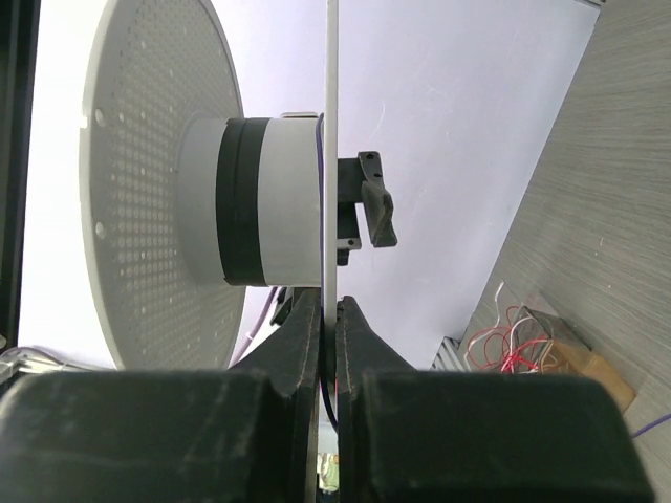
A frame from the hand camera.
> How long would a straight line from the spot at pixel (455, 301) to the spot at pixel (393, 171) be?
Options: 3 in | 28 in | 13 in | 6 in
13 in
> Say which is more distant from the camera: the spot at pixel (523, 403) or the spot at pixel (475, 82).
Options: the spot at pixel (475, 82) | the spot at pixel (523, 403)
the spot at pixel (475, 82)
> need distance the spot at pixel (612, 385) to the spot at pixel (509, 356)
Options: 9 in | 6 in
6 in
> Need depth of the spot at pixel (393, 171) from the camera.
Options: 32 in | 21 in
32 in
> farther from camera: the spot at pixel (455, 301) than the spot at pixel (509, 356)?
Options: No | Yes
Yes
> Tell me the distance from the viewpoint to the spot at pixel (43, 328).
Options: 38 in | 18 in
38 in
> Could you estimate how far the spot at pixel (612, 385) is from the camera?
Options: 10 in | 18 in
18 in
